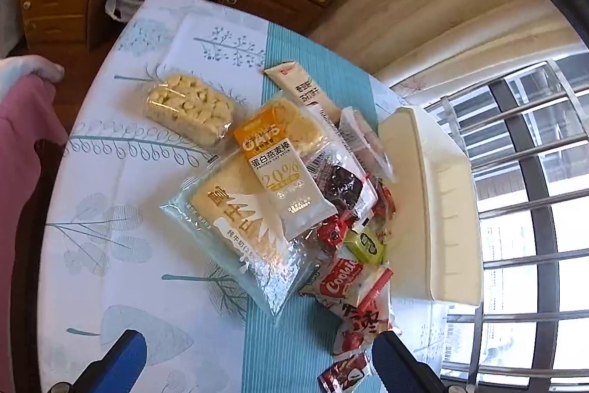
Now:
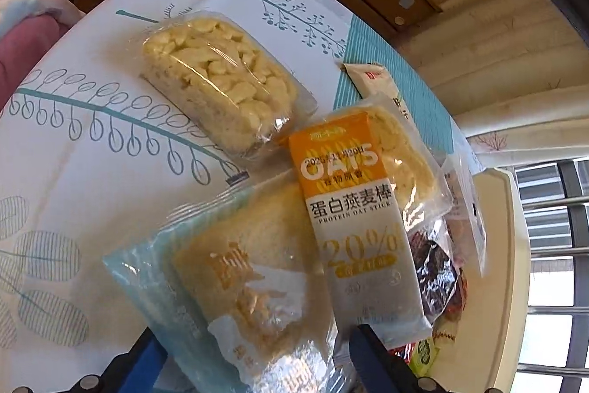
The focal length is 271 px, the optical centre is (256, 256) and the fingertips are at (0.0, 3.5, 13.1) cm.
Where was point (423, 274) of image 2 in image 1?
[333, 185]
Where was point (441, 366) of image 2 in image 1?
[390, 256]
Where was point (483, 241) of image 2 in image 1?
[384, 159]
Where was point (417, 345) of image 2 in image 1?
[359, 239]
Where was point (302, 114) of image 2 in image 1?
[238, 118]
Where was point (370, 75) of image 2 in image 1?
[284, 72]
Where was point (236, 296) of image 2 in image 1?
[223, 208]
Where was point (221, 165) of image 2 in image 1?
[202, 155]
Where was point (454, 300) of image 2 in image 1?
[380, 204]
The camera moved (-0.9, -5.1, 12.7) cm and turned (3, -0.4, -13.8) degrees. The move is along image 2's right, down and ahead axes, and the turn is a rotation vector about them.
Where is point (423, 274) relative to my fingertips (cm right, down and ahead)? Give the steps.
Same point in image 1: (333, 185)
Lens distortion: too large to triangulate
Depth ≈ 15.0 cm
Right of the camera ≈ 10.8 cm
Down from the camera ≈ 1.1 cm
From the fingertips = (right, down, depth) - fingertips = (10.8, 1.1, 15.0) - (0.0, 3.5, 13.1) = (10.8, -2.4, 1.9) cm
If I closed now, would that point be between the fingertips? no
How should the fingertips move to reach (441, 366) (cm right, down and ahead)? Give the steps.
Same point in image 1: (390, 256)
Lens distortion: too large to triangulate
Depth ≈ 21.4 cm
Right of the camera ≈ 19.2 cm
Down from the camera ≈ 11.4 cm
From the fingertips = (right, down, depth) - fingertips = (19.2, 11.4, 21.4) - (0.0, 3.5, 13.1) = (19.2, 7.9, 8.3) cm
If I closed now, would that point be between the fingertips? no
